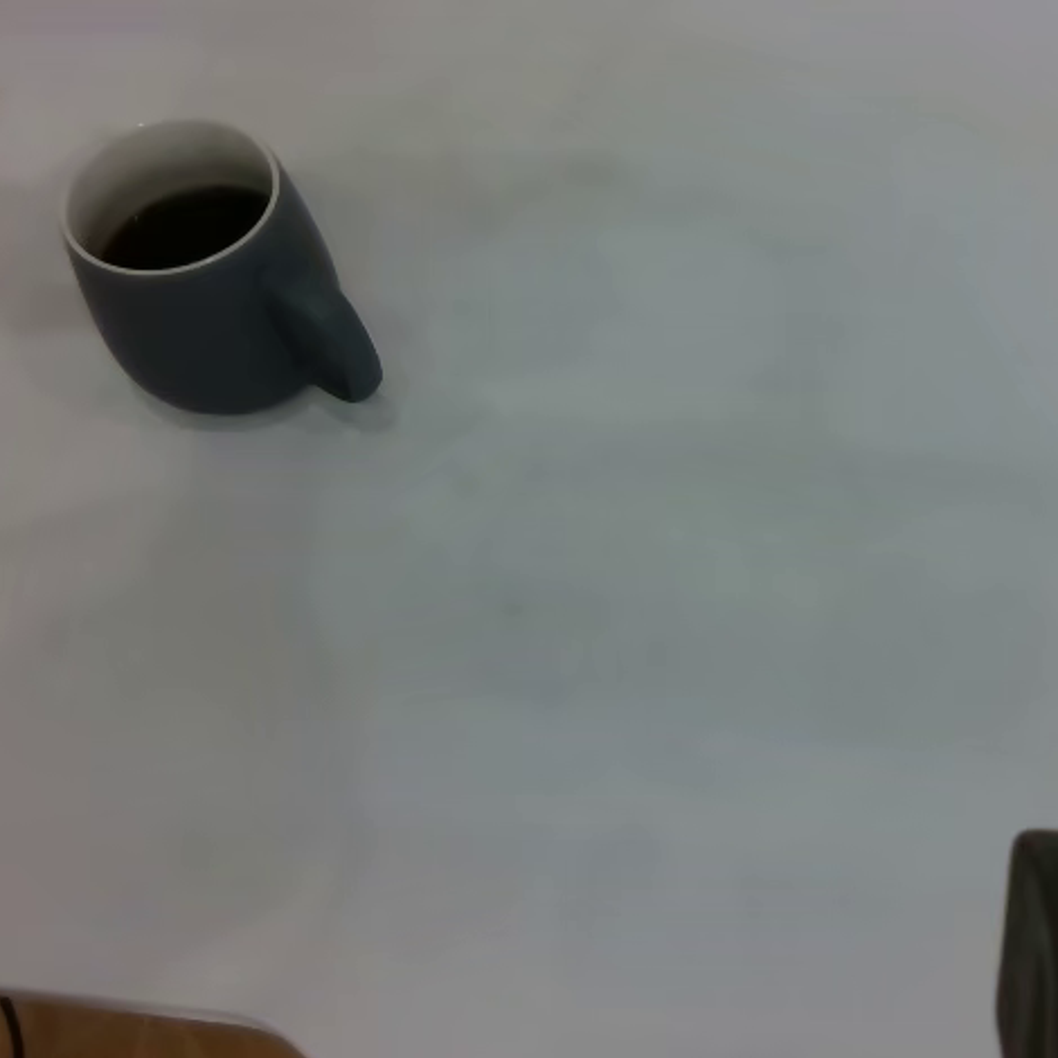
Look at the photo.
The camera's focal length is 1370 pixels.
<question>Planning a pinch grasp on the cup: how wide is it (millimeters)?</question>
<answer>Around 92 millimetres across.</answer>
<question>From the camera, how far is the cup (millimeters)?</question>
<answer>It's roughly 506 millimetres from the lens.</answer>
